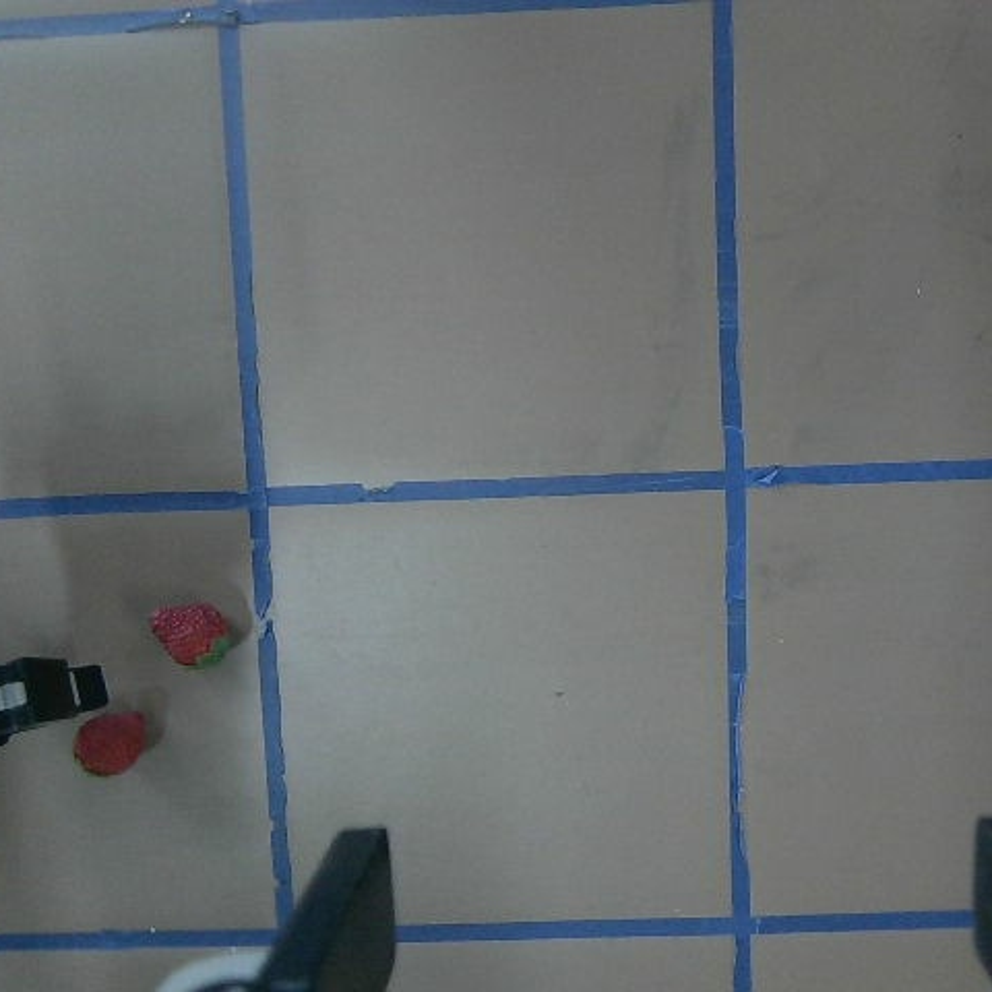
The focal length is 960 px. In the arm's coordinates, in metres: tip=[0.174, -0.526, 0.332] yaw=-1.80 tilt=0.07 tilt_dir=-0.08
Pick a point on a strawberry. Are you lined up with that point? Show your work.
Strawberry: pixel (195, 631)
Going straight down, the gripper lands at: (643, 591)
Gap right in the picture ≈ -0.220 m
Gap up in the picture ≈ -0.012 m
Picture right, in the arm's axes = (cos(yaw), sin(yaw)) = (cos(-1.80), sin(-1.80)) = (-0.227, -0.974)
Picture up, in the arm's axes = (-sin(yaw), cos(yaw)) = (0.974, -0.227)
Move = gap right · picture right + gap up · picture up = -0.220 · (-0.227, -0.974) + (-0.012) · (0.974, -0.227) = (0.038, 0.217) m
Goal = tip + move = (0.174, -0.526) + (0.038, 0.217) = (0.212, -0.309) m
Distance to move = √(0.038² + 0.217²) = 0.220 m
Lined up (within 0.02 m)? 0.220 ≥ 0.02, so no
